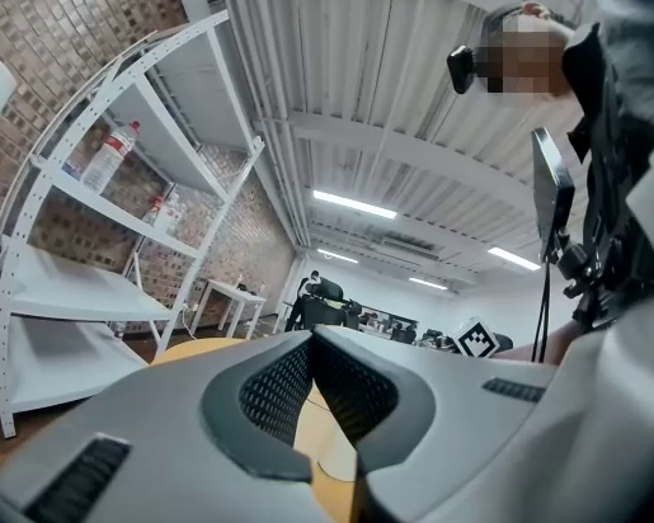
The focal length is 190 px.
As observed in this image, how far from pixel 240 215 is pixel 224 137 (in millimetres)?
1368

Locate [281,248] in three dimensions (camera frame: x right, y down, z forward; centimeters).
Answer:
(-105.6, -30.0, 433.7)

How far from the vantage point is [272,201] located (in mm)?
3009

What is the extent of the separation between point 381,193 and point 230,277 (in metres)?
2.67

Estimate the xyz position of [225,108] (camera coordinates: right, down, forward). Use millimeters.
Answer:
(-574, -868, 800)

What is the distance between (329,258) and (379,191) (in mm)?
2413

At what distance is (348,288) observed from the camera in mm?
4773

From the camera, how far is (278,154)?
6.845ft

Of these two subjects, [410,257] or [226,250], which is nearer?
[226,250]

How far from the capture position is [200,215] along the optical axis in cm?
160.2

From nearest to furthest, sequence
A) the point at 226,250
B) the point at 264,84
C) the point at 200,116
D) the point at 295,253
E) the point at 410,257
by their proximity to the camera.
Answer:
the point at 200,116 → the point at 264,84 → the point at 226,250 → the point at 410,257 → the point at 295,253

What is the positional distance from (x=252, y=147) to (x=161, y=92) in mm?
740

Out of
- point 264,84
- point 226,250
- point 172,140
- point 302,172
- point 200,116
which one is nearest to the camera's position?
point 172,140

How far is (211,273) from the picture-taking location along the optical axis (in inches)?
83.33

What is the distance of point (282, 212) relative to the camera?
3.57m

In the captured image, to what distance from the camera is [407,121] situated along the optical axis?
160.7 cm

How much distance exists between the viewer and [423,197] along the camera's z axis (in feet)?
8.73

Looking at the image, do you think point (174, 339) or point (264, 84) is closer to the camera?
point (264, 84)

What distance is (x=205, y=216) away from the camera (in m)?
1.68

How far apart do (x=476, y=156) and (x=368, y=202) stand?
181.8cm

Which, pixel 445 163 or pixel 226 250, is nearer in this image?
pixel 445 163

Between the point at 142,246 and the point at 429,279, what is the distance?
539.8 centimetres

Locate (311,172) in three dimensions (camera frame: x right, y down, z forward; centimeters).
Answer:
(-24.0, -148.0, 294.0)
